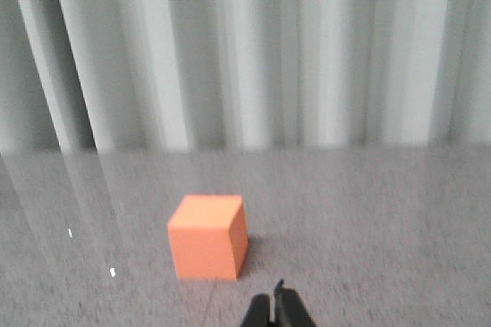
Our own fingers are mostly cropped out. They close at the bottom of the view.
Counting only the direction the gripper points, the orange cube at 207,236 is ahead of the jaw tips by 0.272 meters.
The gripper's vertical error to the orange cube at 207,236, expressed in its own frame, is 0.100 meters down.
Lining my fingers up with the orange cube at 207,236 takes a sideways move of 0.061 meters left.
